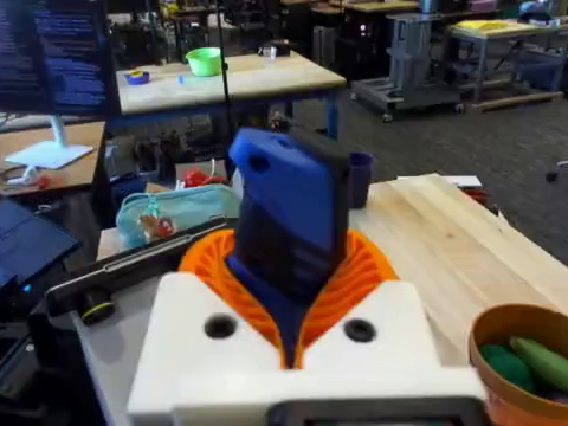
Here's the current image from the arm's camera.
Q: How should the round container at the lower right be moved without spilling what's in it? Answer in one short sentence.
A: Hold it by its sides and keep it level so the green items stay inside.
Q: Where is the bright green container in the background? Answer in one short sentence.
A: It is on a light wood-topped table.
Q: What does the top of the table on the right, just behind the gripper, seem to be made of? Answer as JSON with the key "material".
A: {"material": "wood"}
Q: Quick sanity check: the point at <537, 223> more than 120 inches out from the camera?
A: No.
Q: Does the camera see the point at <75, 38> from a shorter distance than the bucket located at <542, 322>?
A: No.
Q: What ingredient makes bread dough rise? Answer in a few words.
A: Yeast
